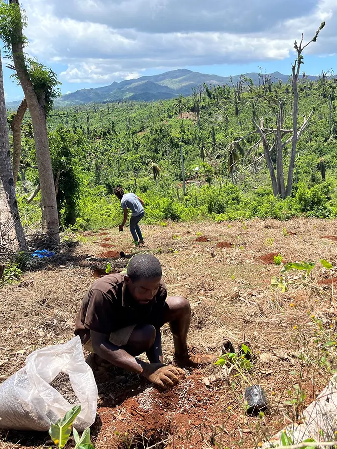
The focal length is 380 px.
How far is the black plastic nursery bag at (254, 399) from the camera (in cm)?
224.8
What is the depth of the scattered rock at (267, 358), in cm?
289.1
